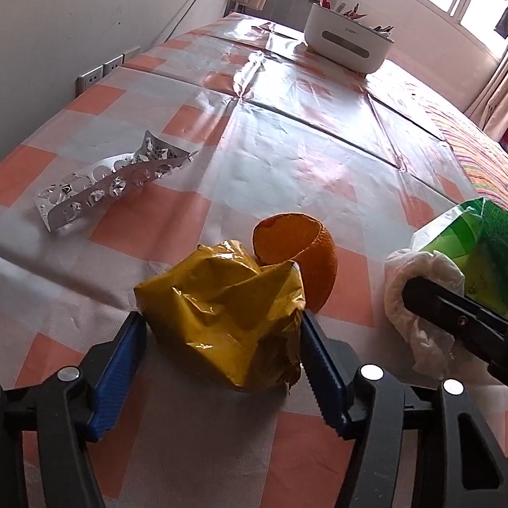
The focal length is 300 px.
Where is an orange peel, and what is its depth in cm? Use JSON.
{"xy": [310, 249], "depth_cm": 13.4}
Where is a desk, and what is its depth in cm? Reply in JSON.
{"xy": [293, 162], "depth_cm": 23.4}
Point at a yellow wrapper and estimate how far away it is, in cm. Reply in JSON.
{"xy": [225, 322], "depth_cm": 10.6}
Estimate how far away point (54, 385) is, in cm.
6.4
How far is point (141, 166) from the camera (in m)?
0.158
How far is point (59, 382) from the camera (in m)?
0.066
